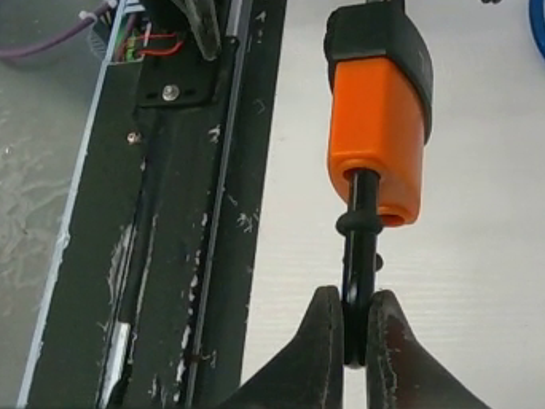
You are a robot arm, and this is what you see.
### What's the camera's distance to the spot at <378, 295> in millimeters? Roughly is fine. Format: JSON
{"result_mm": 135}

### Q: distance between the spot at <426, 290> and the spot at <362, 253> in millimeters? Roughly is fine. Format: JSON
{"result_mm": 295}

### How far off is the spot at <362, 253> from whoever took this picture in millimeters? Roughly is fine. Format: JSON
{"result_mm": 135}

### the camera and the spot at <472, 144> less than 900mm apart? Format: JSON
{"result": true}

